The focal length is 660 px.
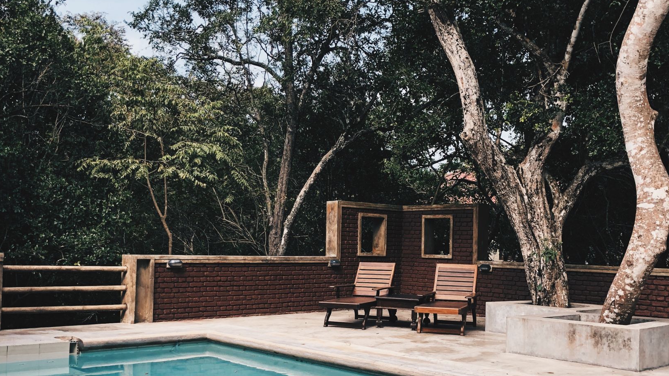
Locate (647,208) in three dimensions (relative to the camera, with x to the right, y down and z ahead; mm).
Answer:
(3431, 228, 7273)

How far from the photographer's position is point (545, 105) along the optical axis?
33.6 ft

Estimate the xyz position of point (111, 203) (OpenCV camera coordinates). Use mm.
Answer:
(-4280, 288, 12771)

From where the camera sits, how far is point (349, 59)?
16.8 m

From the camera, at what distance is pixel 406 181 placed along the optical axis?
1704 cm

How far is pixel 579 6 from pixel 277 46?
9.48 metres

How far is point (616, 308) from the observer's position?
24.0 ft

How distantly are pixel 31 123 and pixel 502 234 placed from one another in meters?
10.8

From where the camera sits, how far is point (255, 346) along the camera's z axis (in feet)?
26.0

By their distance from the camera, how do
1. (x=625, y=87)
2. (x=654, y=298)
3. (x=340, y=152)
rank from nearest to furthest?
1. (x=625, y=87)
2. (x=654, y=298)
3. (x=340, y=152)

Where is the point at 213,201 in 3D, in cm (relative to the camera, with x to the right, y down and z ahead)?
(-351, 39, 1932)

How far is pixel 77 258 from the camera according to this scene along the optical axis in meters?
12.2

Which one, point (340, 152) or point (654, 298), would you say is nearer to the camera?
point (654, 298)

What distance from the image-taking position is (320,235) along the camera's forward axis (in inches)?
771

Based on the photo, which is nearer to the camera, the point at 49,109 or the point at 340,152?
the point at 49,109

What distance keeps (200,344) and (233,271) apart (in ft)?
7.98

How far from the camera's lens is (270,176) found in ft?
65.6

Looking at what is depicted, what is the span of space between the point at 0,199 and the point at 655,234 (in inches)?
400

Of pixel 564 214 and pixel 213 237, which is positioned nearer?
pixel 564 214

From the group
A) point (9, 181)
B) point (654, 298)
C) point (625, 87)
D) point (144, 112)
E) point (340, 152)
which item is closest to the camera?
point (625, 87)

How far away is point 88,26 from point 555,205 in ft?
52.7

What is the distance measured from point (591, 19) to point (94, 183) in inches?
380

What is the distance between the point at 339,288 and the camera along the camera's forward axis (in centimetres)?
1109
